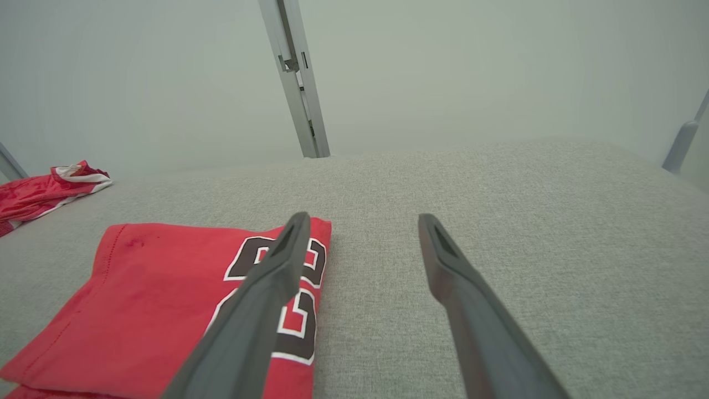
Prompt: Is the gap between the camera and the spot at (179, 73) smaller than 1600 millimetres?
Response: yes

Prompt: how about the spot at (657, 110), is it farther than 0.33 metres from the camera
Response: yes

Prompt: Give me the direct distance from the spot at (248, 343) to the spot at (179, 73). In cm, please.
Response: 81.3 centimetres

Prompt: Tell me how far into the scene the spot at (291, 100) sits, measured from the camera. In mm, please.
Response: 694 millimetres

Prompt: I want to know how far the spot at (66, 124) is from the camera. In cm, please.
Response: 76.1 centimetres

